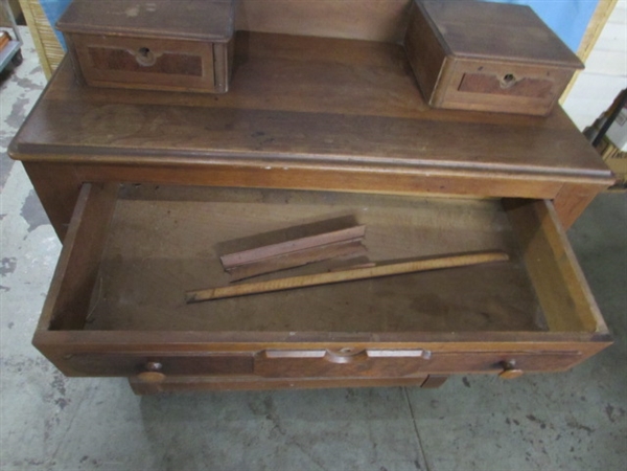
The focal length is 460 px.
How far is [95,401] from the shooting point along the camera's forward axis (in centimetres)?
109

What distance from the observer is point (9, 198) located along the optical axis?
4.83 ft

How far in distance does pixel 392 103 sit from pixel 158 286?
1.91 feet

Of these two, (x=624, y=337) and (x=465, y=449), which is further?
(x=624, y=337)

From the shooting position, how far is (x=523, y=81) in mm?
894

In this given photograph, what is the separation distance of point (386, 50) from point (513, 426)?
37.7 inches

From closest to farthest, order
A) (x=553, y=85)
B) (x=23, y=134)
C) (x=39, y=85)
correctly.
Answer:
(x=23, y=134)
(x=553, y=85)
(x=39, y=85)

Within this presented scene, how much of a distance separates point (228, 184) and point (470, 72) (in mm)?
501

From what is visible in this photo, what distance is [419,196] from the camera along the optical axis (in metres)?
1.16

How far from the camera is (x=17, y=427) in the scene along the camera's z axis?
1.04m

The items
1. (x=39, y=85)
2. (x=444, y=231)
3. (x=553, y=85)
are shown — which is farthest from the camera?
(x=39, y=85)

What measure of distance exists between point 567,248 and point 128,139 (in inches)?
32.2

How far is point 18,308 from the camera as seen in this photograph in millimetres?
1222

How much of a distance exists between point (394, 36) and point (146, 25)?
583 mm

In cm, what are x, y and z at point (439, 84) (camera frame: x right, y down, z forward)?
(24, -29, 89)

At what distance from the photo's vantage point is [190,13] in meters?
0.84

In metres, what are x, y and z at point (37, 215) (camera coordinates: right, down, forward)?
(-0.85, -0.06, 1.43)

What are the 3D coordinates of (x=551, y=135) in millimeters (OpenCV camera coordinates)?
(463, -194, 905)

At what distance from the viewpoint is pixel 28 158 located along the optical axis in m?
0.74

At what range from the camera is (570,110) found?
156 cm

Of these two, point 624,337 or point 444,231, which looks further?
point 624,337

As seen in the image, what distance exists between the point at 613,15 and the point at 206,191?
118 cm

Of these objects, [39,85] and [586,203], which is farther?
[39,85]
